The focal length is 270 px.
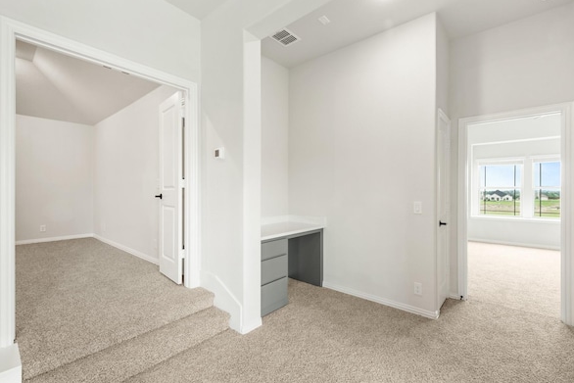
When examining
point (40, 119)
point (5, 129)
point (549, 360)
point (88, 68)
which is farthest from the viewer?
point (40, 119)

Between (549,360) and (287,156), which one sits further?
(287,156)

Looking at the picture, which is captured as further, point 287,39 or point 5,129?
point 287,39

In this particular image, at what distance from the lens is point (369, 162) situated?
3.11m

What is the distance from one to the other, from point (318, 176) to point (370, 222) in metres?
0.91

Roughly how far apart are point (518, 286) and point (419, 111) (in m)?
2.74

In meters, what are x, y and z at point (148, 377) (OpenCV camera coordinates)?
(-0.92, 1.23, 1.81)

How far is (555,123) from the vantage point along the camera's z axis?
5.74 m

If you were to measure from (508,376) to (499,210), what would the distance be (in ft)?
19.7

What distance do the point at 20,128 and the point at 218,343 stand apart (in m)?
5.75

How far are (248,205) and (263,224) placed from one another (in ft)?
4.30

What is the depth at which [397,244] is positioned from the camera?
114 inches

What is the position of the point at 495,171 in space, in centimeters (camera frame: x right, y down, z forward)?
(515, -49, 667)

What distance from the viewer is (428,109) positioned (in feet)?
8.68

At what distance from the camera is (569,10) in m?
2.50

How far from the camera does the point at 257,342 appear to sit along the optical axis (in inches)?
88.0

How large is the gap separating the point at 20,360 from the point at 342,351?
6.74 ft

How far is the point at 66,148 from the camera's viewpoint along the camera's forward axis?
5.58m

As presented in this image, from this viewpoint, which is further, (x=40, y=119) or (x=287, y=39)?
(x=40, y=119)

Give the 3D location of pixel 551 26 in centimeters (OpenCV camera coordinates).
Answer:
(256, -159, 259)

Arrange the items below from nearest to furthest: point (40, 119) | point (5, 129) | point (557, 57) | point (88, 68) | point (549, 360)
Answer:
point (5, 129) < point (549, 360) < point (557, 57) < point (88, 68) < point (40, 119)

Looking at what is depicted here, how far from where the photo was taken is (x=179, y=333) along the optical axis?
214cm

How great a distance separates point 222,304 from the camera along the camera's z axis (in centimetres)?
252
